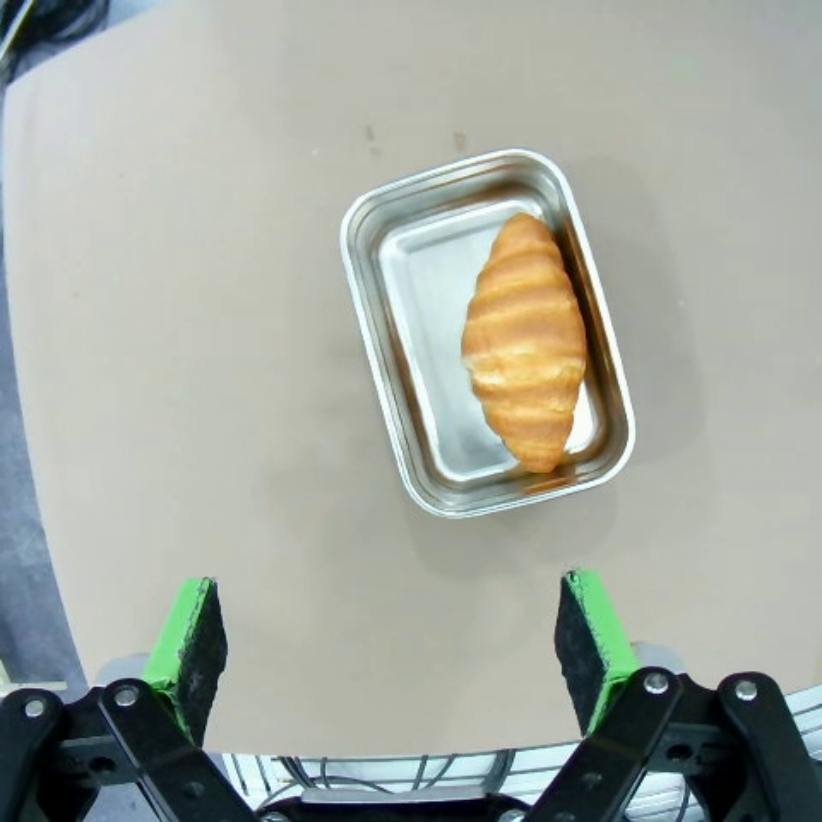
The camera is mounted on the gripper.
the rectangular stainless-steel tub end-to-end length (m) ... 0.190
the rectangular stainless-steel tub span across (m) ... 0.128
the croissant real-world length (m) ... 0.147
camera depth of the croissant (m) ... 0.322
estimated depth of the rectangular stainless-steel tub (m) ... 0.371
